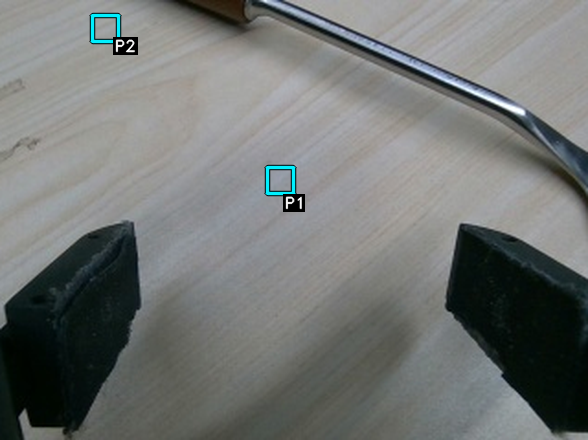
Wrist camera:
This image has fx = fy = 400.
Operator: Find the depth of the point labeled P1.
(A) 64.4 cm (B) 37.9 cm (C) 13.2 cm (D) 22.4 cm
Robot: C
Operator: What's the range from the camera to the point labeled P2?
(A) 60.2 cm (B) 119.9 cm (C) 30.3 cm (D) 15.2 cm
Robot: D
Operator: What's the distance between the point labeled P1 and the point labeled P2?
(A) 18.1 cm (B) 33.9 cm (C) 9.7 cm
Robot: C
